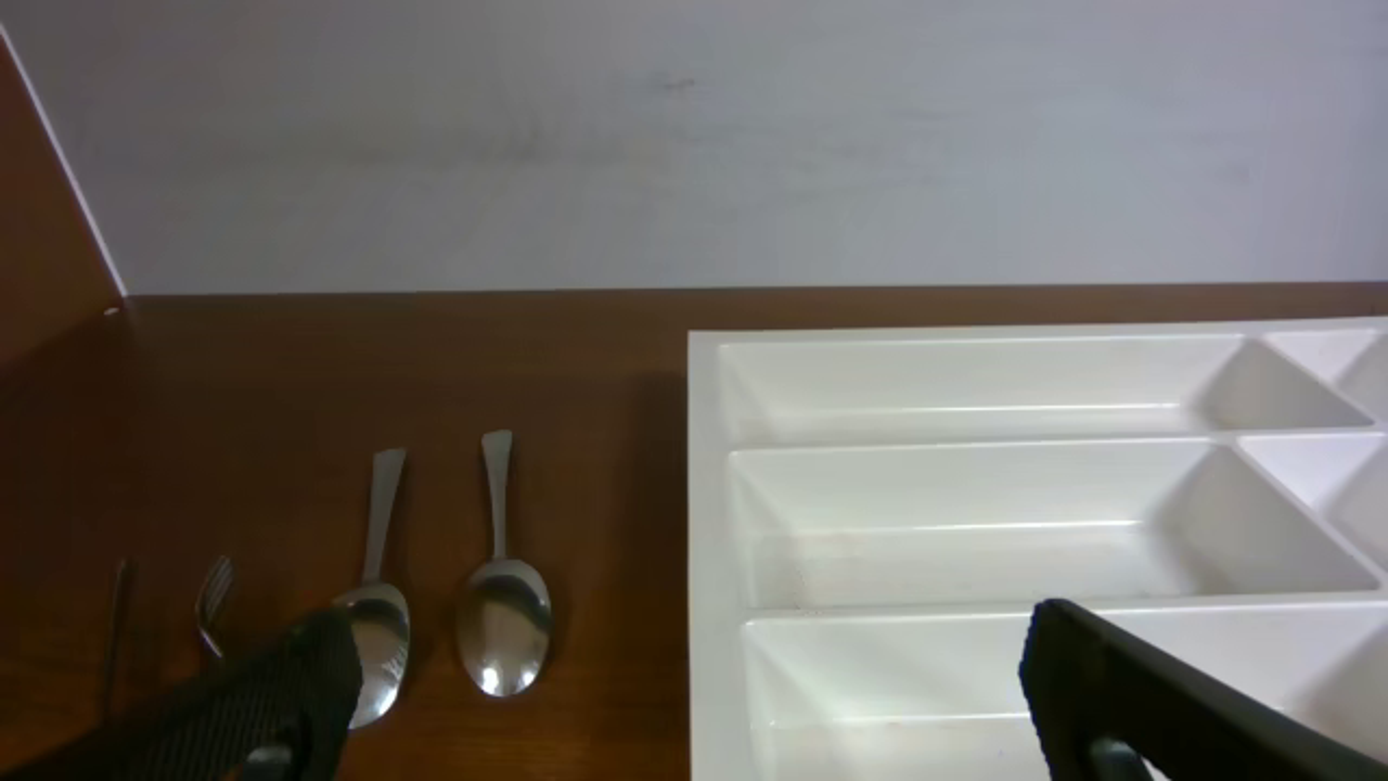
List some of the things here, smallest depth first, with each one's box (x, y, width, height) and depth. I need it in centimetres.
silver metal spoon: [455, 432, 98, 264], 29.7 cm
silver metal spoon: [334, 449, 76, 280], 29.8 cm
silver metal fork: [195, 555, 39, 105], 32.5 cm
white plastic cutlery tray: [690, 319, 698, 462], 35.7 cm

